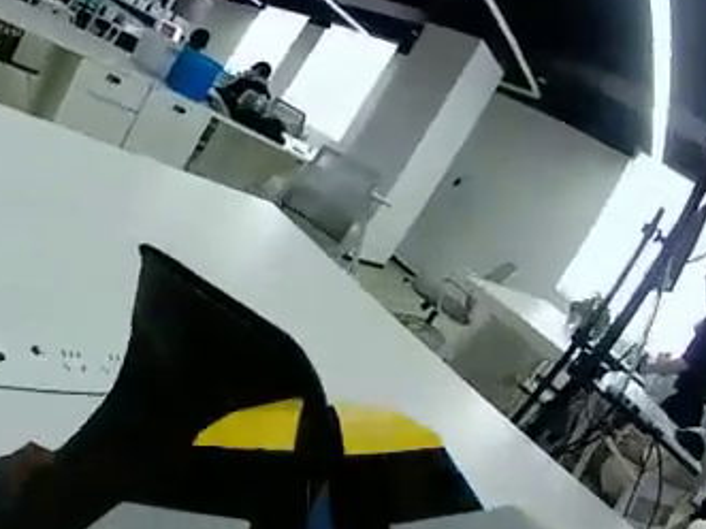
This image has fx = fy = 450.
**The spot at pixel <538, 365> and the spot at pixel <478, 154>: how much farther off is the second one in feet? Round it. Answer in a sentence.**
The spot at pixel <478, 154> is more remote from the camera than the spot at pixel <538, 365> by 8 feet.

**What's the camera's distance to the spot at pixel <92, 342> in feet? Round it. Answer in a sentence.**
The spot at pixel <92, 342> sits 1 foot from the camera.

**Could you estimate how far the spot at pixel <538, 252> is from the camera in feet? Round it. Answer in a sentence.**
From where the picture was taken, the spot at pixel <538, 252> is about 15 feet away.

